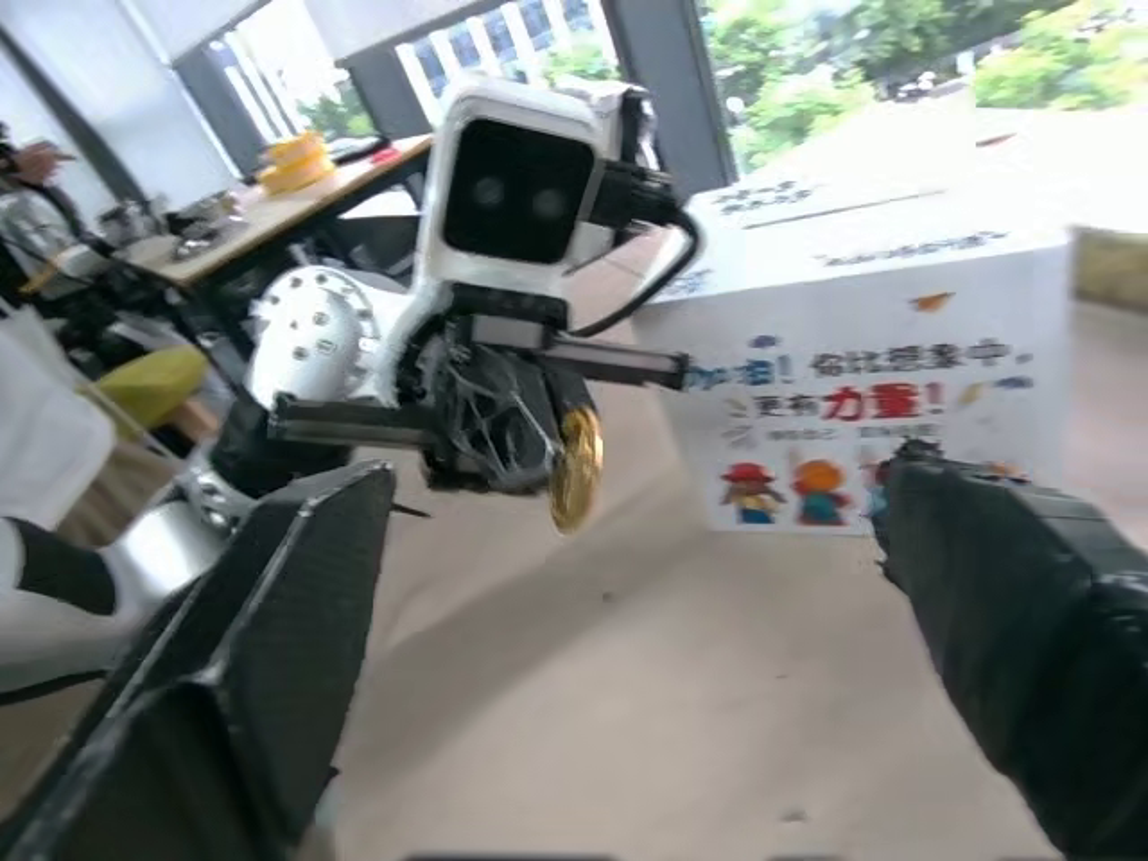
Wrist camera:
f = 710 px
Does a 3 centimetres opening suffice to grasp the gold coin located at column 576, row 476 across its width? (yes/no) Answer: yes
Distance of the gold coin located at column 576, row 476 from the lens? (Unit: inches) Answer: Roughly 8.1 inches.
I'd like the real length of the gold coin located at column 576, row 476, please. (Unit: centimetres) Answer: I'd guess 3.9 centimetres.
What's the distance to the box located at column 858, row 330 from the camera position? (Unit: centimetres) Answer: It's about 27.1 centimetres away.
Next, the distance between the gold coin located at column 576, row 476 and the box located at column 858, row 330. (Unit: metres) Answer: roughly 0.137 metres
